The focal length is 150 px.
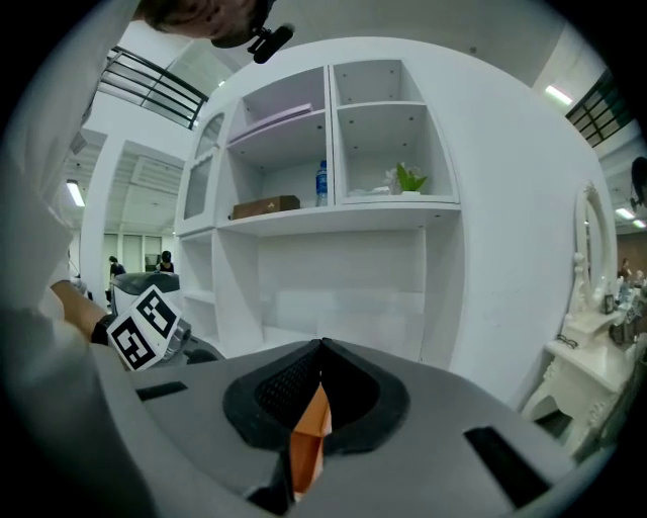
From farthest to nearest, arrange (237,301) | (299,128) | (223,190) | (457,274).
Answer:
(237,301) > (223,190) > (299,128) > (457,274)

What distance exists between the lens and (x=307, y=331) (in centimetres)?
63.7

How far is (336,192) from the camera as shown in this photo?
1.105ft

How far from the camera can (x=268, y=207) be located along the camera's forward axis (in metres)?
0.45

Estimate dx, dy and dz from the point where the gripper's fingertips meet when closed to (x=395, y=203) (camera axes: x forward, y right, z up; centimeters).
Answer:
(19.2, 16.0, 17.2)

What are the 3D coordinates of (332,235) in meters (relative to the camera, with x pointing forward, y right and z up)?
(0.602, 0.031, 0.097)

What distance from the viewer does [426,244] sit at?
49.0 centimetres

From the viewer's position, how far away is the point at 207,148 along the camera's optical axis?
472 mm

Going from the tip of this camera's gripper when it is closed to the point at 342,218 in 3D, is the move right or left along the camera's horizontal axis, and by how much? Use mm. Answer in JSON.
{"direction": "right", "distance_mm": 54}

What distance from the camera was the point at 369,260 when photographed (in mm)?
560

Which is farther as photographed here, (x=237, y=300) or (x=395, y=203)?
(x=237, y=300)

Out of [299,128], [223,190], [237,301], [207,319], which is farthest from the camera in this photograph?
[207,319]

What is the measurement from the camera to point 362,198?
32.0 cm

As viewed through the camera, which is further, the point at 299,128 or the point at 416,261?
the point at 416,261

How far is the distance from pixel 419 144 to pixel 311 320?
78.6 cm

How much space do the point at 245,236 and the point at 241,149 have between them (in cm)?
34.6

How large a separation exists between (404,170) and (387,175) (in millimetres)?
70

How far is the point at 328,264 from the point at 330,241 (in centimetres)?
9.3

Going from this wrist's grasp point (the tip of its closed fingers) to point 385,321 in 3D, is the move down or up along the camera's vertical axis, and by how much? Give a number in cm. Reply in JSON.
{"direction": "down", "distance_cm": 17.2}

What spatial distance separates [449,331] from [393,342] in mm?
244

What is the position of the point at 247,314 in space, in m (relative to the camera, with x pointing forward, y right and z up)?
(0.577, -0.322, -0.228)

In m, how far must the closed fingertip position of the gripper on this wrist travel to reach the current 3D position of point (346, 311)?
0.50

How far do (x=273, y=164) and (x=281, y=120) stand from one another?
9.38 inches

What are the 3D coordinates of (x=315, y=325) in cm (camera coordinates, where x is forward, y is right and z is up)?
(62.5, -3.6, -28.3)

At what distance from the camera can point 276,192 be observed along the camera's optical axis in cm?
65.6

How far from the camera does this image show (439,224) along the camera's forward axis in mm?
376
